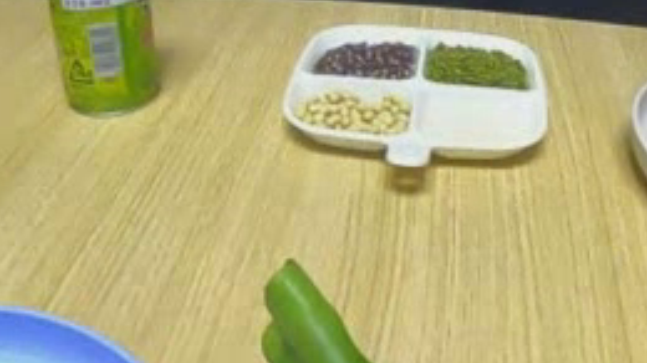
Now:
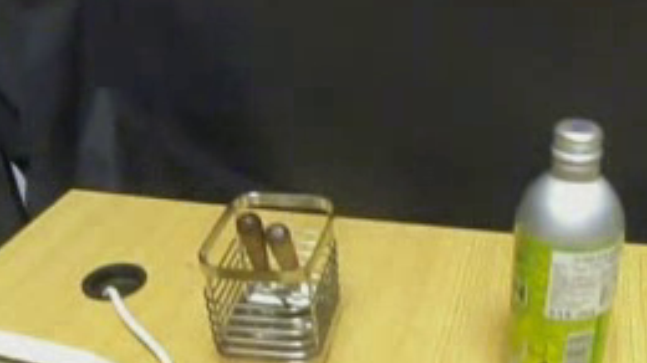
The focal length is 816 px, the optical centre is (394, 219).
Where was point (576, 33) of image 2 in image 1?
out of view
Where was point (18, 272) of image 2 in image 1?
out of view
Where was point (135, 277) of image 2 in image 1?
out of view
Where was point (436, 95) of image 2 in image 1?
out of view
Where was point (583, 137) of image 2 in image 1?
out of view
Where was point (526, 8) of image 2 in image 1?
out of view
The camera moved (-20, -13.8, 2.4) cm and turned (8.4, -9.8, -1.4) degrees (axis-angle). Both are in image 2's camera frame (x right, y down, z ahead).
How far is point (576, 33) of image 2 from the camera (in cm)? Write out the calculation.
Same point in image 1: out of view, so can't triangulate
Depth by eye ≈ 69.2 cm
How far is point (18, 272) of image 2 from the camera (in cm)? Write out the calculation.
Same point in image 1: out of view, so can't triangulate
Depth by eye ≈ 64.3 cm
